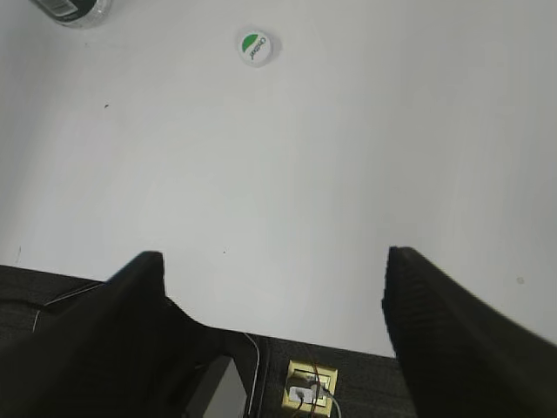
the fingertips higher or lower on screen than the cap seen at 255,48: lower
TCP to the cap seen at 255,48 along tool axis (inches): 12
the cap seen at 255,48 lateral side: left
